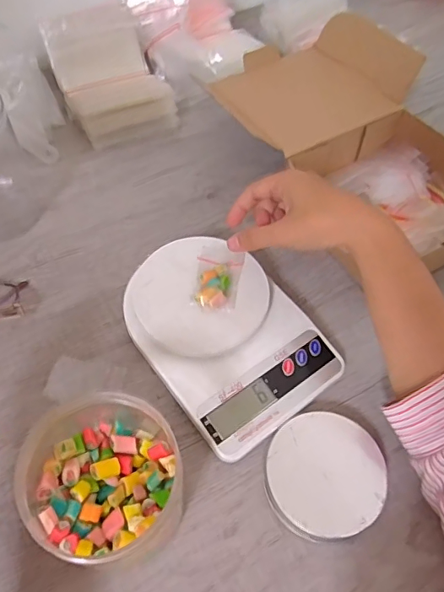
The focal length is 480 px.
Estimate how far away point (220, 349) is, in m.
0.371
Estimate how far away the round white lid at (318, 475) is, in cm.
34.8
